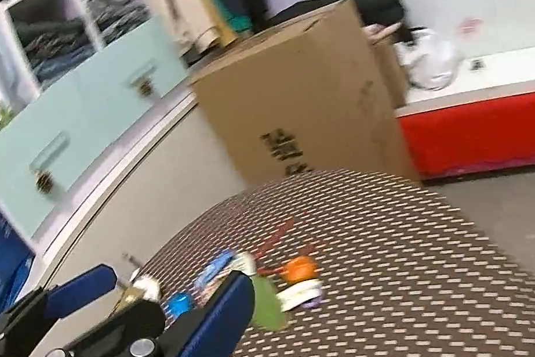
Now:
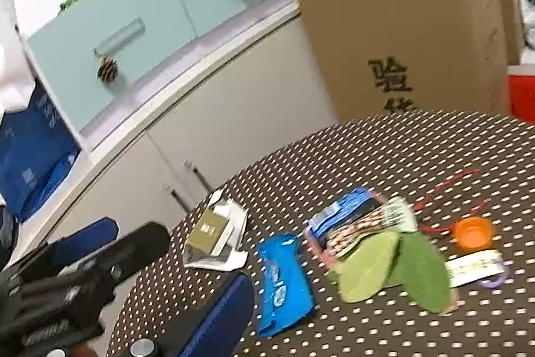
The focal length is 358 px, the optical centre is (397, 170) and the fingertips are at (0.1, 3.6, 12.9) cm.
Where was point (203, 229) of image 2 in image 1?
[128, 299]
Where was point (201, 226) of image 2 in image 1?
[127, 297]
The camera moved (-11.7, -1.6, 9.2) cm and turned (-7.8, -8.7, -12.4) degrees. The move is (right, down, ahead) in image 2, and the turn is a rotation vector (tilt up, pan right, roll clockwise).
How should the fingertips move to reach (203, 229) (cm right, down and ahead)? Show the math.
Match in image 1: (128, 299)
Lens distortion: too large to triangulate
Depth by eye ~ 30.9 cm
Right of the camera ~ -18.9 cm
Down from the camera ~ 5.7 cm
From the fingertips = (right, down, depth) - fingertips = (-18.9, 5.7, 30.9) - (0.1, 3.6, 12.9) = (-19.0, 2.1, 18.0) cm
Is that point where the fingertips would close? no
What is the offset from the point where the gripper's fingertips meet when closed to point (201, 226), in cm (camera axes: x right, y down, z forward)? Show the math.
Match in image 1: (127, 297)
Lens distortion: too large to triangulate
Depth by eye ~ 30.9 cm
Right of the camera ~ -19.2 cm
Down from the camera ~ 5.5 cm
From the fingertips = (right, down, depth) - fingertips = (-19.2, 5.5, 30.9) - (0.1, 3.6, 12.9) = (-19.3, 1.9, 18.0) cm
Is that point where the fingertips would close? no
